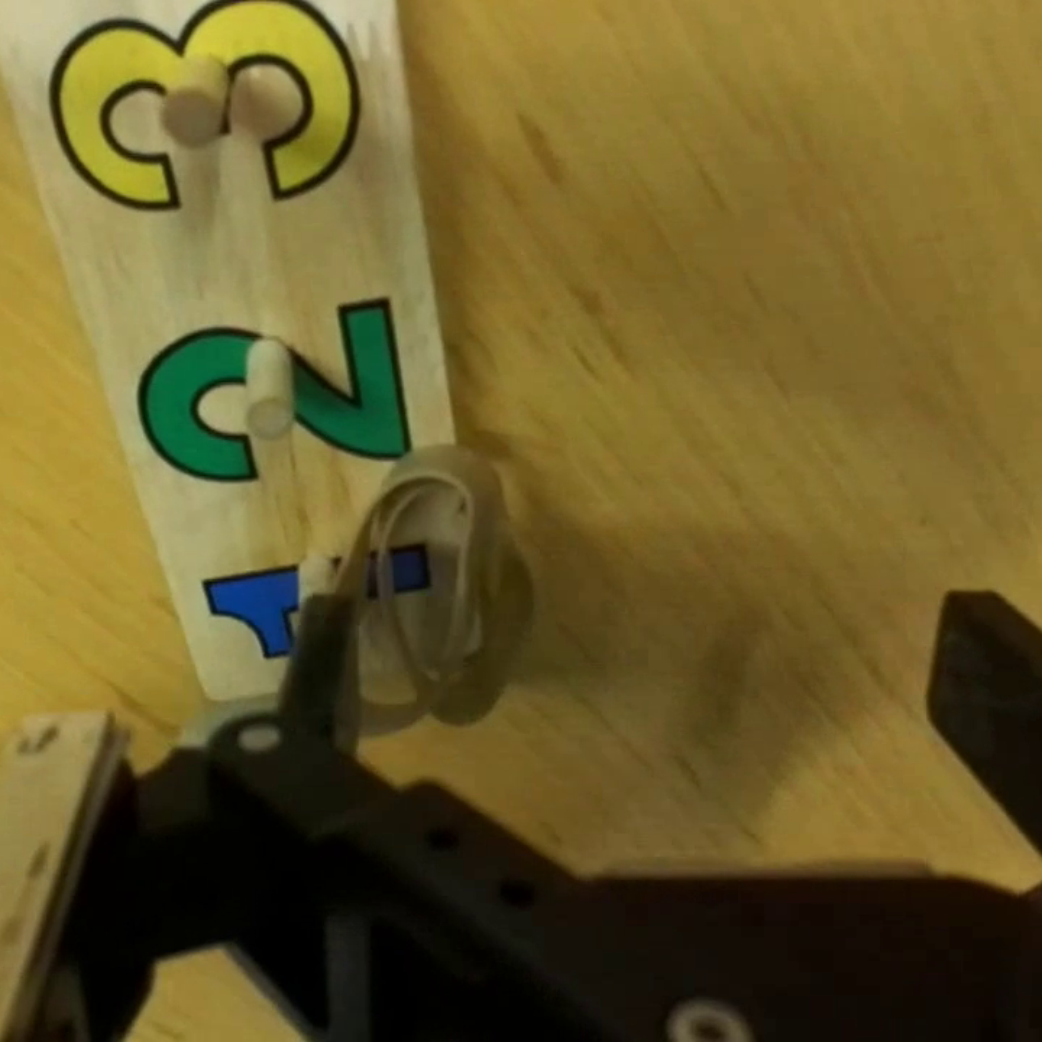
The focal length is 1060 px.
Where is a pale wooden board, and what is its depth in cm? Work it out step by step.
Location: (248, 233)
Edges: (98, 355), (426, 251)
Size in the image = sqrt((426 - 98)^2 + (355 - 251)^2) = 344 px
Real size ≈ 5.5 cm
Distance from the camera = focal length * real size / size in the image = 1060 * 5.5 / 344 = 16.9 cm
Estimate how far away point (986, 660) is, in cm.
14.7
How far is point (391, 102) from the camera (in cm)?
15.5
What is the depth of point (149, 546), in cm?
19.2
